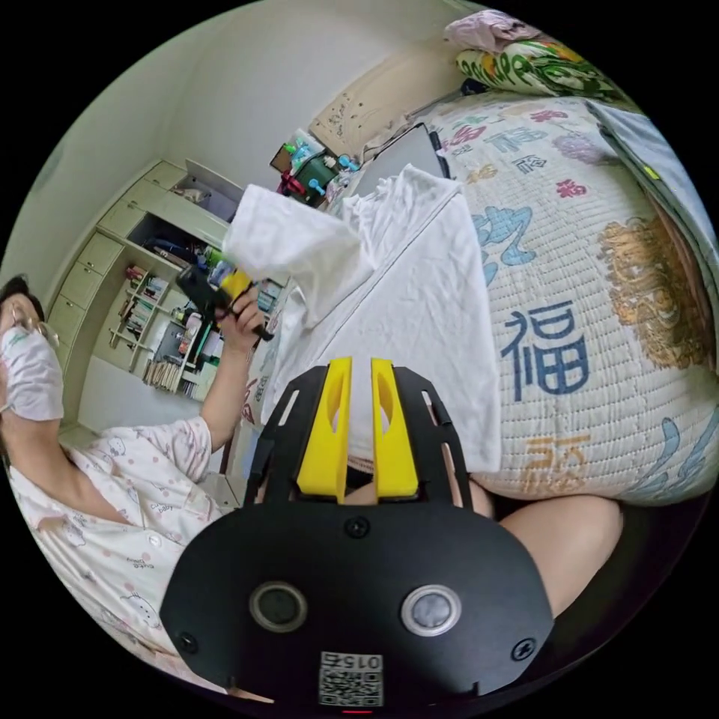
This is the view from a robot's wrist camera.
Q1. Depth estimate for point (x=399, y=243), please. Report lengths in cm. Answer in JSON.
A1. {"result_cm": 52}

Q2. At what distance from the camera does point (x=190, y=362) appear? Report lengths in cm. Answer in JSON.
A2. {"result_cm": 314}

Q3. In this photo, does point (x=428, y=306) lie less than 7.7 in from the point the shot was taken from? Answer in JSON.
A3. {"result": false}

